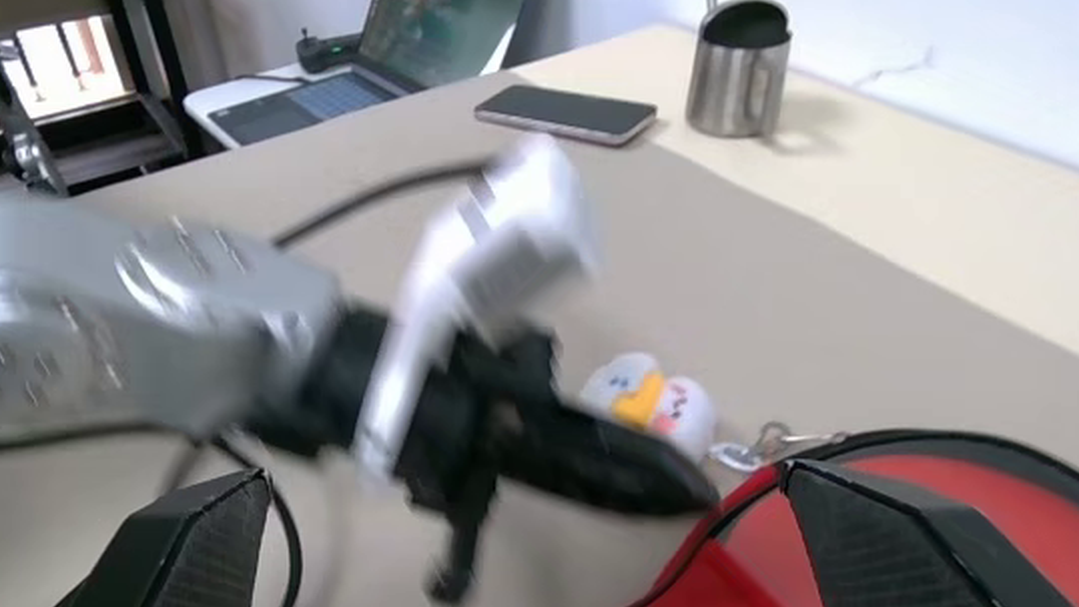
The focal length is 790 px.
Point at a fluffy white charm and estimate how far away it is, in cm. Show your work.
Pixel: (626, 391)
Opposite edges: (598, 370), (715, 430)
Apparent size = √((715 - 598)² + (430 - 370)²) = 131 px
Real size ≈ 5.7 cm
Distance = focal length · real size / apparent size = 790 · 5.7 / 131 = 34.4 cm
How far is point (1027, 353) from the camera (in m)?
0.40
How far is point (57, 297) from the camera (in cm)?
20.0
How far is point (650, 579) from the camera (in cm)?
31.1
